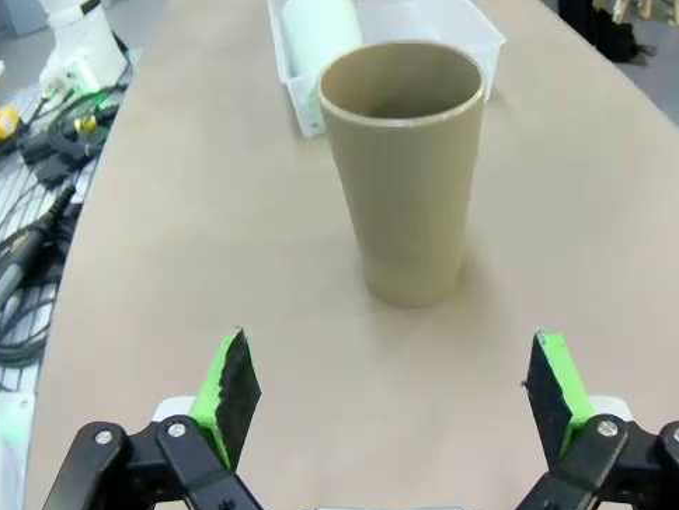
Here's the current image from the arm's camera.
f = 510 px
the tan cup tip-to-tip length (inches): 6.6
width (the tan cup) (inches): 2.8
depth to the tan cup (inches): 10.0
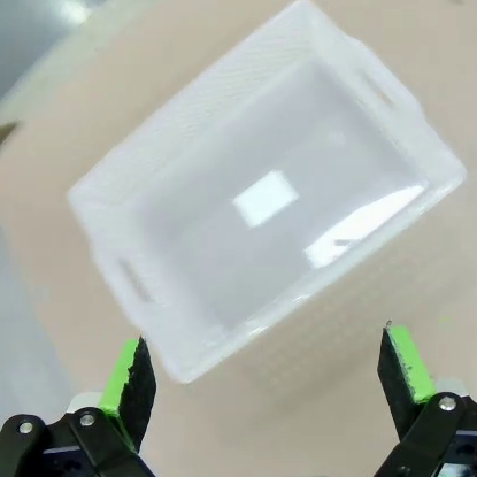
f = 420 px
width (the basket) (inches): 8.4
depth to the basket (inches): 13.8
